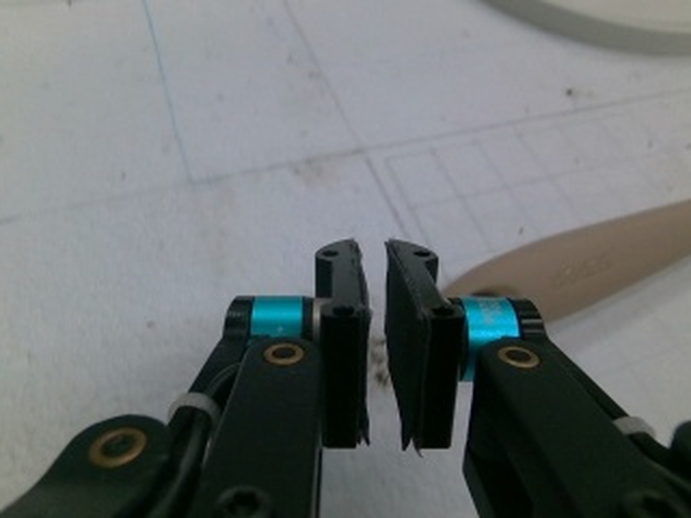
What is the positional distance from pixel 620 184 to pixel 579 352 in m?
0.079

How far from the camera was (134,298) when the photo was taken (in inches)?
5.35

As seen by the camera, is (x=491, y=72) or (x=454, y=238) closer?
(x=454, y=238)

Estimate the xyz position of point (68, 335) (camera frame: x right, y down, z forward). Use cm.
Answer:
(-7.8, 2.2, 12.8)

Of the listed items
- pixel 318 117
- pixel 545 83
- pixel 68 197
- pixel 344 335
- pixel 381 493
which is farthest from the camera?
pixel 545 83

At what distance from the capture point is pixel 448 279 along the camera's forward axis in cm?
15.1

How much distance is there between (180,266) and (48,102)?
0.095 metres

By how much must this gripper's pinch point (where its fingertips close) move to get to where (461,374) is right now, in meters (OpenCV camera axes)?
(0.015, 0.012, -0.034)

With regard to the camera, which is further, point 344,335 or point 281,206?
point 281,206

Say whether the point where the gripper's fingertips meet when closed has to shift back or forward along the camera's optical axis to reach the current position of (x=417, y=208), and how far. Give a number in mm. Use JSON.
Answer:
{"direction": "forward", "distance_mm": 53}

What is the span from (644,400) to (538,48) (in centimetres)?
17.1

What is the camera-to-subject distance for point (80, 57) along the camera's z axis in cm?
19.2

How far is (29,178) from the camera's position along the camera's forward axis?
155 millimetres

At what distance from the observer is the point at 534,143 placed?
7.56 inches

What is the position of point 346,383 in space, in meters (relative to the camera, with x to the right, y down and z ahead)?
(0.000, 0.021, 0.079)

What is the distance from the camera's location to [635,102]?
0.215 m

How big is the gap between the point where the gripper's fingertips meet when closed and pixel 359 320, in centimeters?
3.6

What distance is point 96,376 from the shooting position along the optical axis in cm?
12.3

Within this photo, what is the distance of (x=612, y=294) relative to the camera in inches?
5.69

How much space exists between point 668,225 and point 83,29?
244 mm

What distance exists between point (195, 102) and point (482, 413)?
0.536ft

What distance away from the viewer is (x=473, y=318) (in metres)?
0.081

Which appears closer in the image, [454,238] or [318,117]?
[454,238]

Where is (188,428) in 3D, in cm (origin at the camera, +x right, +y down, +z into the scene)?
(-2.0, 2.2, 6.0)

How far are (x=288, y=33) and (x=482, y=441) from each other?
201 mm

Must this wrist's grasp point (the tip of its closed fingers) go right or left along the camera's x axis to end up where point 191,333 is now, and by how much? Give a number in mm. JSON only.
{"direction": "left", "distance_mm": 49}

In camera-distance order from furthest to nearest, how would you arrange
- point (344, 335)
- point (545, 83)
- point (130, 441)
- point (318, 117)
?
point (545, 83)
point (318, 117)
point (344, 335)
point (130, 441)
